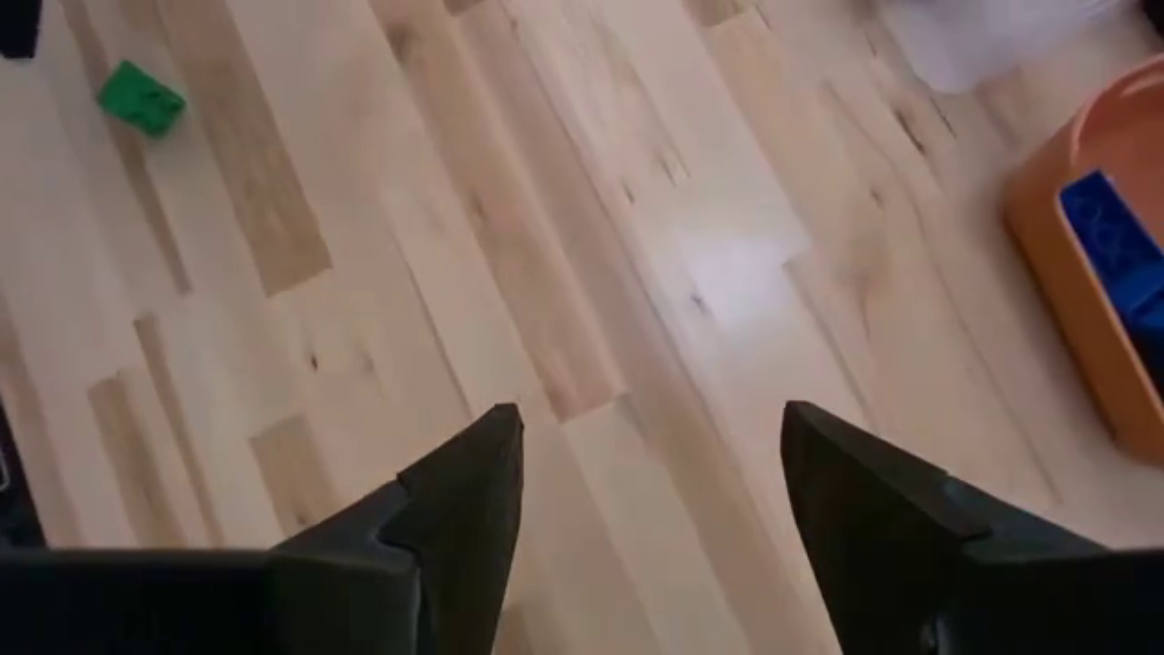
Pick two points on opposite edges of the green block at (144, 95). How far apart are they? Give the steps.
Real size ≈ 3.4 cm
Edge pixels: (125, 124), (156, 79)
Apparent size = sqrt((156 - 125)^2 + (124 - 79)^2) = 55 px
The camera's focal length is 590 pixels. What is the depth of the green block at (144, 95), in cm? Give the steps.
Depth = focal length * real size / apparent size = 590 * 3.4 / 55 = 36.5 cm
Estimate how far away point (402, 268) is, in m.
0.357
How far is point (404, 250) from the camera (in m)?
0.358
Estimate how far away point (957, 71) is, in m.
0.338
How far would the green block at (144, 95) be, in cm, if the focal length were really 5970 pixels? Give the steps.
Depth = focal length * real size / apparent size = 5970 * 3.4 / 55 = 369.1 cm
